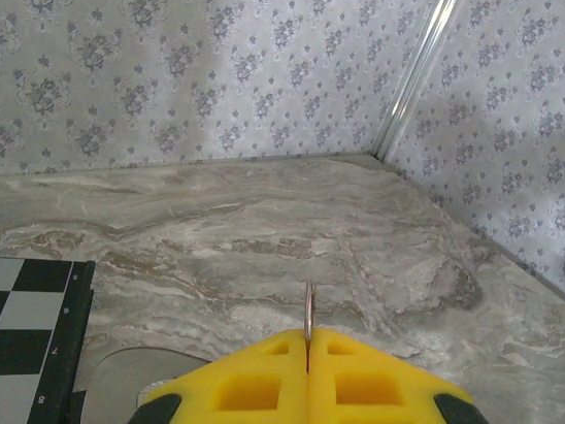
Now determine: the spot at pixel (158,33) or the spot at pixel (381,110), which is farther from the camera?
The spot at pixel (381,110).
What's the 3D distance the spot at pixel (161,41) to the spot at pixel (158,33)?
Around 0.012m.
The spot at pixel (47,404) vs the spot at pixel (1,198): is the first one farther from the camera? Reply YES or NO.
NO.
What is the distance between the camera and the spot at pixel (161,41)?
Around 0.569m.
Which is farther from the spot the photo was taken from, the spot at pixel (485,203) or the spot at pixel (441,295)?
The spot at pixel (485,203).
